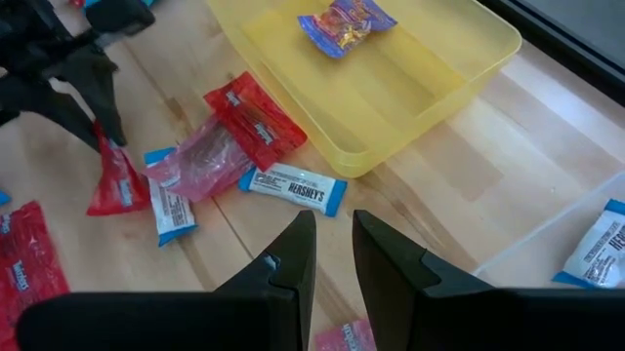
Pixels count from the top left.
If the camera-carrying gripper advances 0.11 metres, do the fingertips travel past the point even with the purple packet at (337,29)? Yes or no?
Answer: no
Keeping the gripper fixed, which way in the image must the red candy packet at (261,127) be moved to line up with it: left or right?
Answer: right
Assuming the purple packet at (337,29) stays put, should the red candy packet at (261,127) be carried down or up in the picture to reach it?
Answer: up
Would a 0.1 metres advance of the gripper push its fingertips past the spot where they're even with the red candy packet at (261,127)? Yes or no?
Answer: no
